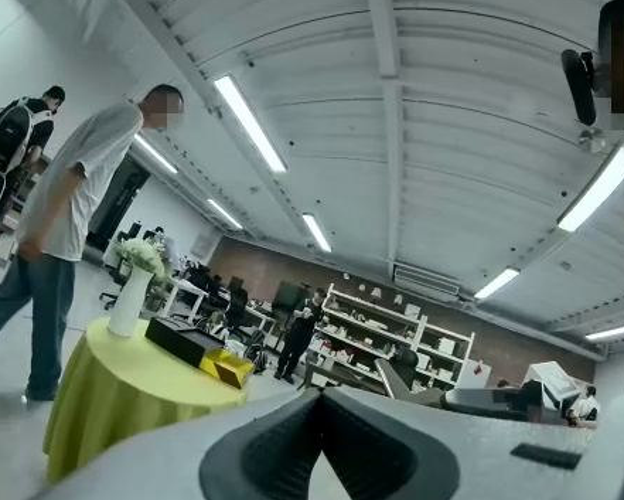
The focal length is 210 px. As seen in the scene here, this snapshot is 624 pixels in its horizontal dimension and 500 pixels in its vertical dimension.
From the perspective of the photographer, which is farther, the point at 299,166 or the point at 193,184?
the point at 193,184

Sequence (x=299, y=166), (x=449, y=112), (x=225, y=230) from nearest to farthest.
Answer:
(x=449, y=112) → (x=299, y=166) → (x=225, y=230)

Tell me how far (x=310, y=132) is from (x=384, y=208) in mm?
1549

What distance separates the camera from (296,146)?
2.827 metres

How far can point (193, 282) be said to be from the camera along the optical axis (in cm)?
422.9

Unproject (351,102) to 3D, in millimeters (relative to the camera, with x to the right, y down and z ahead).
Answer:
(374, -1456, 1921)

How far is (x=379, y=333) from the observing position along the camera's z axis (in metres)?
4.100

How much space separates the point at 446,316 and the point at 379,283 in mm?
1716

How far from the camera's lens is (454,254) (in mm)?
3274

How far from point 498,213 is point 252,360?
12.694ft

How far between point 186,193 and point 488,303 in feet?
24.762

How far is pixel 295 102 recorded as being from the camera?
2175 mm

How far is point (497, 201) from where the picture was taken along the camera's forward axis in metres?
1.981

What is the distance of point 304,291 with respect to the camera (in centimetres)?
510.3

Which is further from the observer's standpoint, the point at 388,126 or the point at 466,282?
the point at 466,282

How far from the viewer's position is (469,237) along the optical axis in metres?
2.732

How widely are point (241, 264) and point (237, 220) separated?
1204 millimetres

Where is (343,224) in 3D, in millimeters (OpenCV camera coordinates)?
(617, -515, 4259)

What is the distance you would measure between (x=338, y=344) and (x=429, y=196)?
130.71 inches

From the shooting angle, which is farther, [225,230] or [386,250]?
[225,230]

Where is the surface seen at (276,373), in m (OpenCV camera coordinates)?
(-0.590, 1.986, 3.083)

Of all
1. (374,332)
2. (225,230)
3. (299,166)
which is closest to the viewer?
(299,166)

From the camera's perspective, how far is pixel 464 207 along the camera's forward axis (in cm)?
234.5
